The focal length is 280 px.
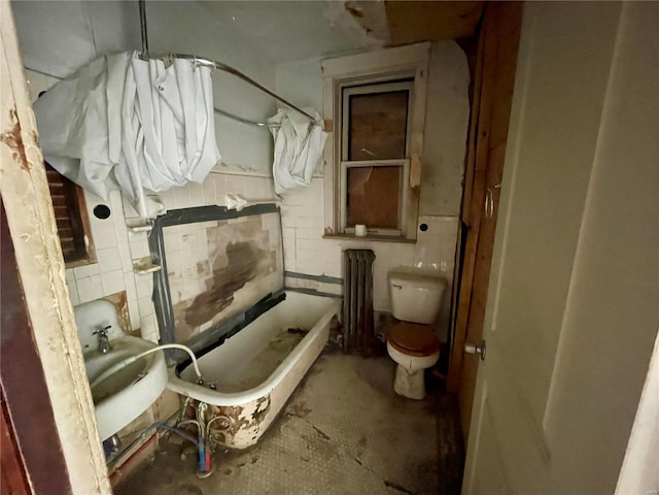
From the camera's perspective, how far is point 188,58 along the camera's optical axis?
3.82 ft

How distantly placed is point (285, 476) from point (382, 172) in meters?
2.19

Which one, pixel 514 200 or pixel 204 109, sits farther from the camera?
pixel 204 109

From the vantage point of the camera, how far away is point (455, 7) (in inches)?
58.4

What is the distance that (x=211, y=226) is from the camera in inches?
74.7

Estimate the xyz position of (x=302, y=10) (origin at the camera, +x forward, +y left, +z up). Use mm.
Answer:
(1699, 167, 1450)

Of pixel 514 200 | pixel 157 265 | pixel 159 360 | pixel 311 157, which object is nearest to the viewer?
pixel 514 200

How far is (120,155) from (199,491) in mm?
1619

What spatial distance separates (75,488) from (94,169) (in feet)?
3.53

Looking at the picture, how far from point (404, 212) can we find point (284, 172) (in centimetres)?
106

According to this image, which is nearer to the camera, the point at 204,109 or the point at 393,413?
the point at 204,109

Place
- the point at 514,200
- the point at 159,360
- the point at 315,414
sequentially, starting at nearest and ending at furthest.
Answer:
the point at 514,200 < the point at 159,360 < the point at 315,414

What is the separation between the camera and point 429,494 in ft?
4.44

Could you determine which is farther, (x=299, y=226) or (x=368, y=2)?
(x=299, y=226)

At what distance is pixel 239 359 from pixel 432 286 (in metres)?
1.58

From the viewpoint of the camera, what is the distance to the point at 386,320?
2496mm

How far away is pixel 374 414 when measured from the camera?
5.96 ft

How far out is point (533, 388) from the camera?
0.58 metres

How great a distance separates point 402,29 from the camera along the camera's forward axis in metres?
1.80

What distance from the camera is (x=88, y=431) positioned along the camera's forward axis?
464mm

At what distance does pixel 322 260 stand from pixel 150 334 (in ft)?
4.78

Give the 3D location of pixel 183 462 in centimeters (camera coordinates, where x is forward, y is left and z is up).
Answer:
(151, 80, -117)

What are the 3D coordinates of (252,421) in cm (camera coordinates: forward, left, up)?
(152, 42, -95)
